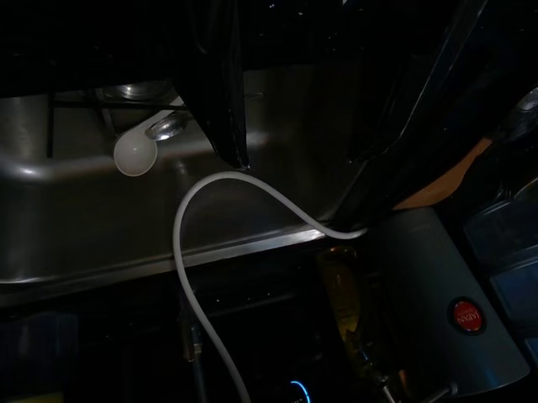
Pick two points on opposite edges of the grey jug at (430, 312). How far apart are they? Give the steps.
Physical size ≈ 12.2 cm
Edges: (403, 330), (478, 283)
Apparent size = √((478 − 403)² + (330 − 283)²) = 89 px
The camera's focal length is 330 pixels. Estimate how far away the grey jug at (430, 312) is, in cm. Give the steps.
Distance = focal length × physical size ÷ apparent size = 330 × 12.2 ÷ 89 = 45.2 cm
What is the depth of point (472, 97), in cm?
27.0
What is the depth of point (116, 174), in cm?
54.5
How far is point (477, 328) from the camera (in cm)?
41.4
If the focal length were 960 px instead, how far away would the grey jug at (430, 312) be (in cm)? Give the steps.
Distance = focal length × physical size ÷ apparent size = 960 × 12.2 ÷ 89 = 131.6 cm
